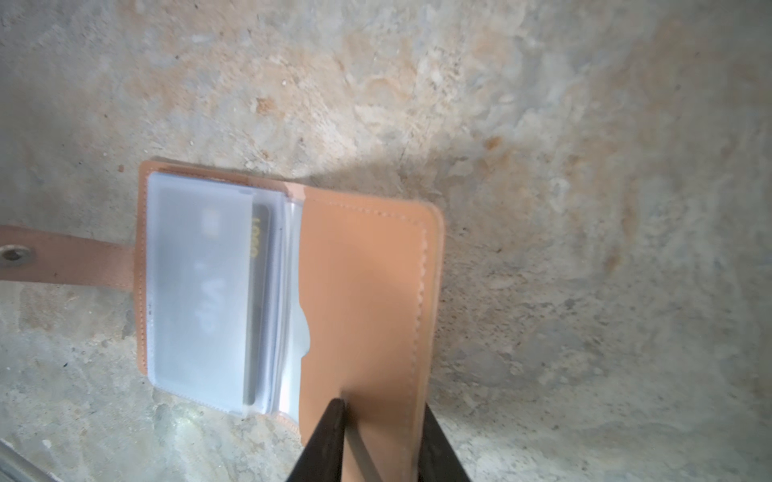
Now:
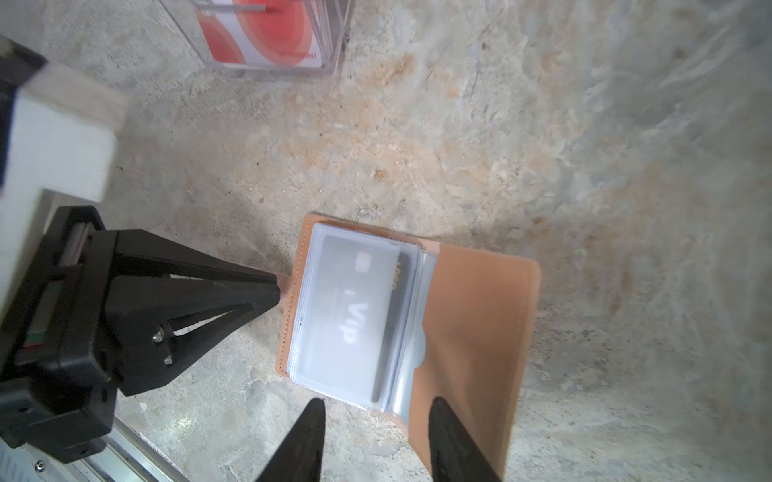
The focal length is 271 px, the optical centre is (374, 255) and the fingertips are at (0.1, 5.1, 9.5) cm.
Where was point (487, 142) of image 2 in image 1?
[408, 28]
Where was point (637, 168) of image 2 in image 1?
[644, 31]
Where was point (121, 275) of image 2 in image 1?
out of view
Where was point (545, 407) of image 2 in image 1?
[518, 410]
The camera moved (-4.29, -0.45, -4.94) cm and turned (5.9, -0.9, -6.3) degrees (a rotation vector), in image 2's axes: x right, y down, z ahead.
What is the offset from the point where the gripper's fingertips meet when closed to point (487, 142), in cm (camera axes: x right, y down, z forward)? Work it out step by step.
Same point in image 1: (408, 28)
Lens distortion: small
Without the rotation = (408, 28) rotated by (-5.9, 0.9, 6.3) degrees = (431, 76)
Disparity in y = 76 - 142 = -66 px
Pixels from centre = 76 - 255 = -179 px
Depth = (focal length * move down - pixels from centre * move ahead) / disparity = (271 * (-0.45) - (-179) * (-4.94)) / (-66) = (-121.95 - 884.26) / (-66) = -1006.21 / (-66) = 15.2 cm
Right of the camera ≈ 6.4 cm
Down from the camera ≈ -6.0 cm
From the fingertips = (right, down, depth) - fingertips = (6.4, -6.0, 15.2) - (0.1, 5.1, 9.5) = (6.3, -11.1, 5.7) cm
Is that point where the fingertips would close? no
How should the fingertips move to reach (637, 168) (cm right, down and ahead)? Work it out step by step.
Same point in image 1: (644, 31)
Lens distortion: small
Without the rotation = (644, 31) rotated by (-5.9, 0.9, 6.3) degrees = (654, 100)
Disparity in y = 100 - 168 = -68 px
Pixels from centre = 100 - 255 = -155 px
Depth = (focal length * move down - pixels from centre * move ahead) / disparity = (271 * (-0.45) - (-155) * (-4.94)) / (-68) = (-121.95 - 765.7) / (-68) = -887.65 / (-68) = 13.1 cm
Right of the camera ≈ 12.8 cm
Down from the camera ≈ -3.9 cm
From the fingertips = (right, down, depth) - fingertips = (12.8, -3.9, 13.1) - (0.1, 5.1, 9.5) = (12.7, -9.0, 3.6) cm
Is that point where the fingertips would close? no
